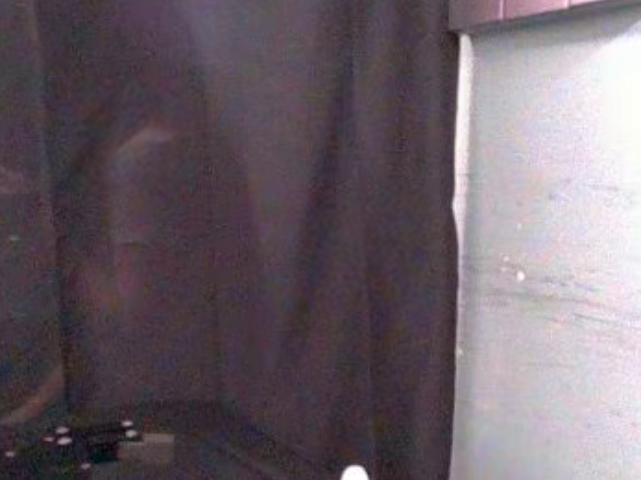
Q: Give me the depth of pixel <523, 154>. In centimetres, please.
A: 89 cm
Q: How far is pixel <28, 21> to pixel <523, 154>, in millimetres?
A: 580 mm
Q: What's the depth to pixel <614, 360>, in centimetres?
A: 79 cm
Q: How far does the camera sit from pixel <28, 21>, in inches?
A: 31 in
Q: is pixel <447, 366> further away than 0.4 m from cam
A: yes
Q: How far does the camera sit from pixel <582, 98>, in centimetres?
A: 82 cm
